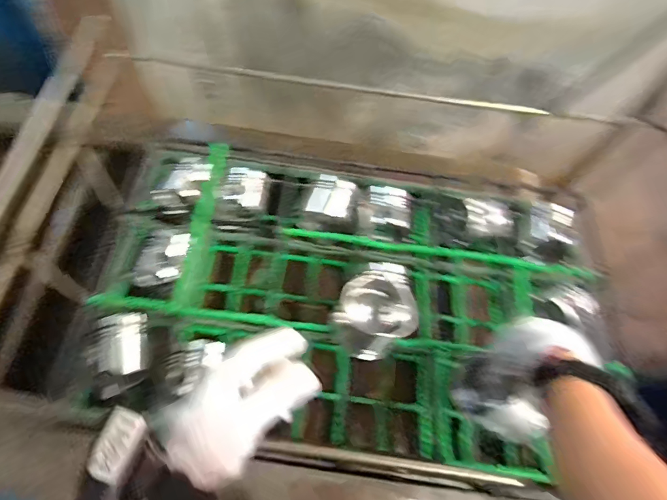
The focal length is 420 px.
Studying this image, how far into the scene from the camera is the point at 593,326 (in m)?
0.705

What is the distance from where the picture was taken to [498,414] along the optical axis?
1.880ft

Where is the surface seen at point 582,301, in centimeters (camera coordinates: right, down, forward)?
(38.9, 8.0, 69.5)

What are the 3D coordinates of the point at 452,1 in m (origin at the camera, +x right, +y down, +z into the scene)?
(0.286, -0.607, 1.050)

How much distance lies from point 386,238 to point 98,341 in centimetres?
48.8

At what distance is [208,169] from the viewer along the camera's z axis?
72.0 cm

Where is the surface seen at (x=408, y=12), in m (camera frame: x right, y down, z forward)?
(0.199, -0.650, 1.165)

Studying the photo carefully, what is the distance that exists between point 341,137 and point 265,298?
0.922m

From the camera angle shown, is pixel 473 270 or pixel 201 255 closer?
pixel 201 255

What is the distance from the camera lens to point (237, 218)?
0.702m

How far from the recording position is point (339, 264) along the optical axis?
0.752m

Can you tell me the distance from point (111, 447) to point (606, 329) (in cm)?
72.7

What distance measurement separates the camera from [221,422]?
306 mm

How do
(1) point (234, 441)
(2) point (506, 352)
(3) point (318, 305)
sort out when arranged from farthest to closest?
(3) point (318, 305) > (2) point (506, 352) > (1) point (234, 441)

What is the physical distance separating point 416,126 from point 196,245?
916mm

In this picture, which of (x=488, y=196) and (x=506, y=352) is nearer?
(x=506, y=352)

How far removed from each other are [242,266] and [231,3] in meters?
0.929

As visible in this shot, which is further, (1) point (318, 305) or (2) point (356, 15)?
(2) point (356, 15)

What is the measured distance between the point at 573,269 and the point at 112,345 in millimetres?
746

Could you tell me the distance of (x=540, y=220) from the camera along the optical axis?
2.542ft

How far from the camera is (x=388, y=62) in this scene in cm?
124.4

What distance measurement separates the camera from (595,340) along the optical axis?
70.5 centimetres

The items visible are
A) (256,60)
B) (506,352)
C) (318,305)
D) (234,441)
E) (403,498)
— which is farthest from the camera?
(256,60)
